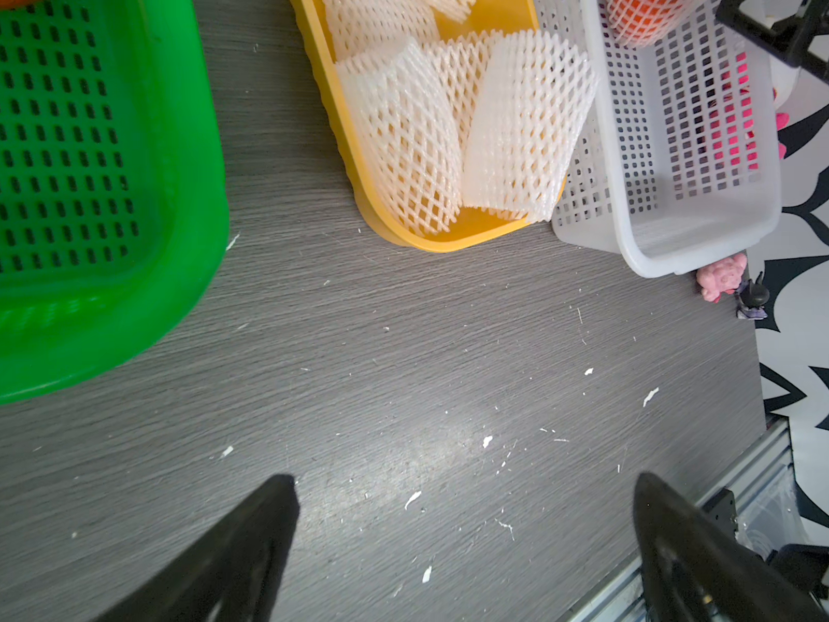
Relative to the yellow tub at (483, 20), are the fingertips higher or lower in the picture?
Lower

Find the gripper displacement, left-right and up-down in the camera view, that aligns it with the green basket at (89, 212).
Left: 0.190 meters, up: 0.044 meters

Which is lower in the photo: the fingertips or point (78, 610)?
Point (78, 610)

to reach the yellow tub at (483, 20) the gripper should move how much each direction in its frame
Right: 0.021 meters, up: 0.145 meters, forward: 0.259 meters

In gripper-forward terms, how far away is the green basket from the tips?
0.118 meters

